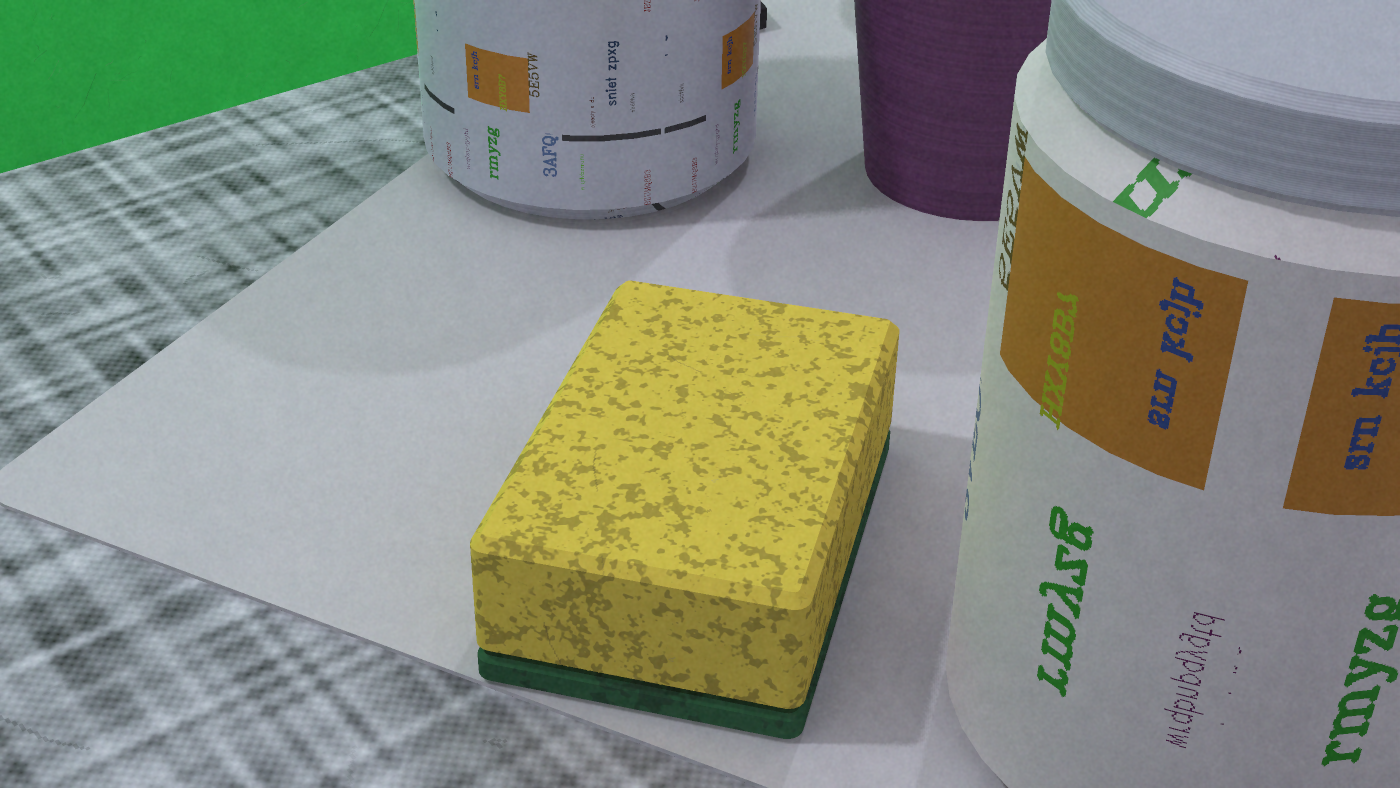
the sponge at x=689, y=509–the spot at x=466, y=594 distance: 5.4 cm.
distance from camera to the spot at x=1232, y=455: 24.3 cm.
the sponge at x=689, y=509/the spot at x=479, y=59 farther from lens: The spot at x=479, y=59.
the spot at x=677, y=650 depth estimate: 31.0 cm.
depth at the spot at x=619, y=718: 32.0 cm.
distance from camera to the spot at x=344, y=10: 92.8 cm.
est. distance the spot at x=344, y=10 to the spot at x=619, y=718: 67.5 cm.
spatial distance the spot at x=677, y=650 to the spot at x=479, y=59: 18.4 cm.
